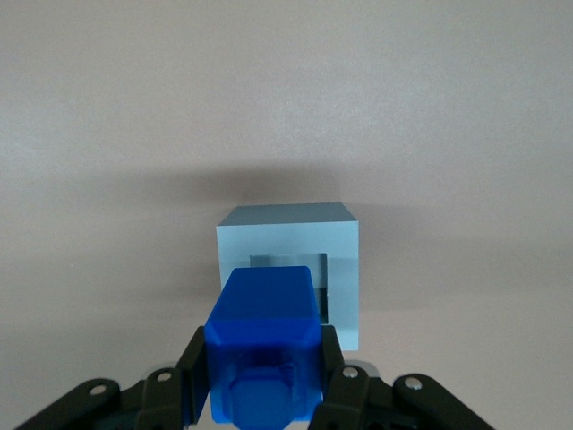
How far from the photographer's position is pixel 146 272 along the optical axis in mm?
309

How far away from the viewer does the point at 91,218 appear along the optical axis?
0.300 meters

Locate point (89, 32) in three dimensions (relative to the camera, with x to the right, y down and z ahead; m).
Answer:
(-0.159, -0.145, 0.271)

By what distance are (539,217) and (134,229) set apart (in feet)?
1.159

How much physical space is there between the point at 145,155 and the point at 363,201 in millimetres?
188

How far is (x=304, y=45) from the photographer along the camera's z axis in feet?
0.893

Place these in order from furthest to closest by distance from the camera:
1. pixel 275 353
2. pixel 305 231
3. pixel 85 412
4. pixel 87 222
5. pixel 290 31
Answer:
pixel 87 222 → pixel 290 31 → pixel 305 231 → pixel 275 353 → pixel 85 412

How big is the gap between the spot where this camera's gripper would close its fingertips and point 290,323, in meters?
0.020

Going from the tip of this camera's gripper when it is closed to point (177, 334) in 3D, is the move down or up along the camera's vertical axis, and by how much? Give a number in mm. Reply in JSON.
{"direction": "down", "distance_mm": 58}

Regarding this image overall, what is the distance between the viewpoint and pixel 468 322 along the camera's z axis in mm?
316

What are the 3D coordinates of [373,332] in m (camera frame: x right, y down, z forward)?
(0.077, 0.109, 0.318)

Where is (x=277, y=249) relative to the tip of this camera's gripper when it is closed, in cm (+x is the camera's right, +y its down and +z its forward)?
(0.1, -3.1, 6.9)

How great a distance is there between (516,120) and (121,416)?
0.328m

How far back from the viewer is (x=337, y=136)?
285 mm

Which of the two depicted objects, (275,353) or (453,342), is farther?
(453,342)

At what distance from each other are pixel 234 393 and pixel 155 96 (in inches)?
9.53

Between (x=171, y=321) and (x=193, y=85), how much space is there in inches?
8.23

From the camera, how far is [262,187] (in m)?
0.294

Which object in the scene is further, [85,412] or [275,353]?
[275,353]

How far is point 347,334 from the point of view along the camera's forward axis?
234 mm

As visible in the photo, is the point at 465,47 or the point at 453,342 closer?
the point at 465,47

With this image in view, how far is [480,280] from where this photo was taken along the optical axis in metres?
0.308

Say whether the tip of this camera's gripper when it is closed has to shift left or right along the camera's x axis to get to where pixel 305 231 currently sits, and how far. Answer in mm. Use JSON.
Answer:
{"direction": "right", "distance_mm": 19}

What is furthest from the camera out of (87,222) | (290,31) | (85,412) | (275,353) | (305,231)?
(87,222)

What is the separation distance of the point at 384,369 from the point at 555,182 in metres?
0.224

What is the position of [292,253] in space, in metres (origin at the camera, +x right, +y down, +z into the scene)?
(0.001, 0.024, 0.224)

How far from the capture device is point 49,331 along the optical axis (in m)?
0.320
